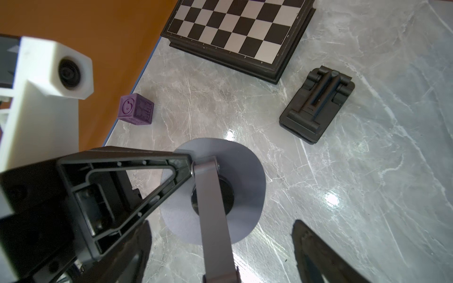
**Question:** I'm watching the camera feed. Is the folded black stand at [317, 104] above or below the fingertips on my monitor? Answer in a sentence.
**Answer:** The folded black stand at [317, 104] appears above the fingertips in the photo.

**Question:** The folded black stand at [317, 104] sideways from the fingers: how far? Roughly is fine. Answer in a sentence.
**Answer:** The left-right offset of the folded black stand at [317, 104] with respect to the end effector is 15 centimetres to the right.

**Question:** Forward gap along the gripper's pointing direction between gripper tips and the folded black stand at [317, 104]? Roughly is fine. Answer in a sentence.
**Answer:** To be level with the folded black stand at [317, 104], the gripper must still advance 18 centimetres.

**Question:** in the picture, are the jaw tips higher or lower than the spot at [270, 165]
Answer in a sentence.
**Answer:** In the picture, the jaw tips appear lower than the spot at [270, 165].

